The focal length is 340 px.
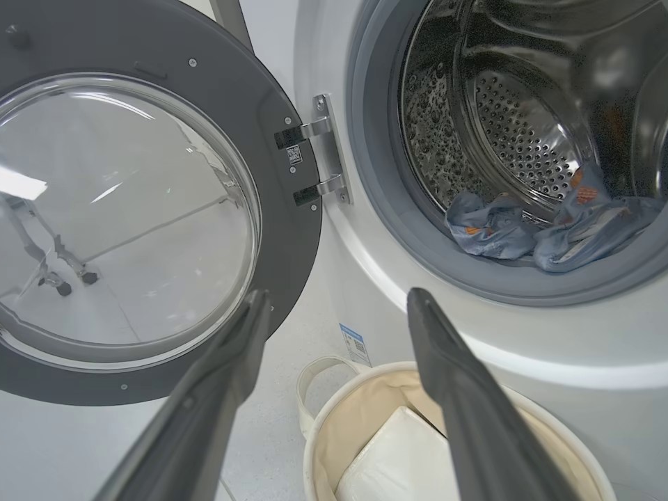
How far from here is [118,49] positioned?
31.6cm

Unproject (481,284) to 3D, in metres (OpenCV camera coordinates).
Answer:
(0.168, 0.039, 0.389)

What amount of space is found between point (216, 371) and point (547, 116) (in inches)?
27.18

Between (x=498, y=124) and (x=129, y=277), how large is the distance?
0.66m

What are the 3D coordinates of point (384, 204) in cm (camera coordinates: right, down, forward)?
(6.4, -5.9, 43.9)

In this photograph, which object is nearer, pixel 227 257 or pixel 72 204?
pixel 72 204

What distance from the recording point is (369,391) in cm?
46.2

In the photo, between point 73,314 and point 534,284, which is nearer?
point 534,284

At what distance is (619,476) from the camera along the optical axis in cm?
32.5

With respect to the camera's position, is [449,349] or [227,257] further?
[227,257]

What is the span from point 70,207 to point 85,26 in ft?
0.58

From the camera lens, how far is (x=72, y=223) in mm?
368

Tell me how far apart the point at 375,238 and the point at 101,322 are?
0.36 meters

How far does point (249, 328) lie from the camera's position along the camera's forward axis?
0.292 ft

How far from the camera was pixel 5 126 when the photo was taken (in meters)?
0.31

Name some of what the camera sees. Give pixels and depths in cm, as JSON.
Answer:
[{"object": "clothes", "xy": [557, 229], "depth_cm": 38.2}, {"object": "drum", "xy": [521, 117], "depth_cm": 61.0}, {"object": "grey gasket", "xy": [376, 174], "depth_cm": 42.4}]

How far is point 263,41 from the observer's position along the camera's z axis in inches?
16.88

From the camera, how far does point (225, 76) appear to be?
0.35 meters
